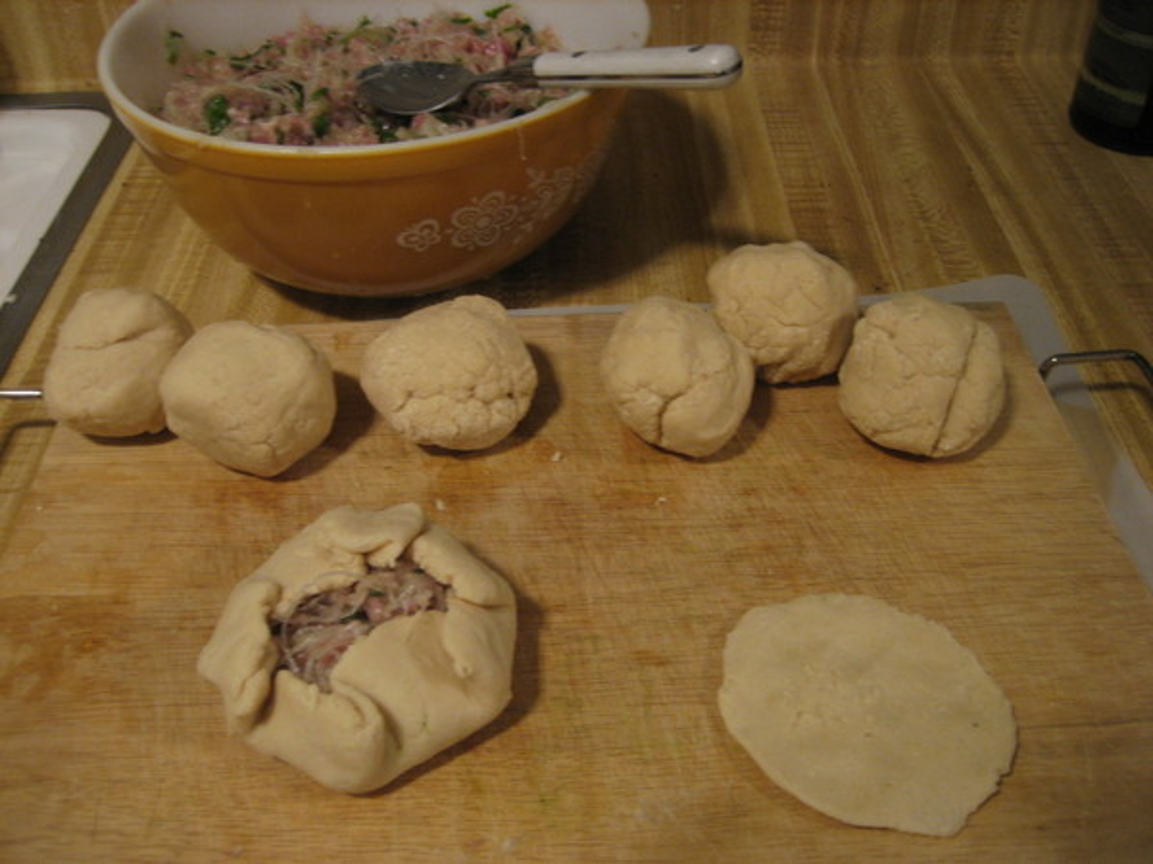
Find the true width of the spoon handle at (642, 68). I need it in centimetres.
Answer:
1.6
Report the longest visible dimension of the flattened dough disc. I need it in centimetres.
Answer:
11.2
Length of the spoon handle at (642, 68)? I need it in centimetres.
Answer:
8.7
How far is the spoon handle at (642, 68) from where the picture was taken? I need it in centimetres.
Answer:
59.5
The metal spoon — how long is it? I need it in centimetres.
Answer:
16.5
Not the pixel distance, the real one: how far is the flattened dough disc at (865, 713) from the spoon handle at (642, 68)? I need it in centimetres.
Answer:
27.8
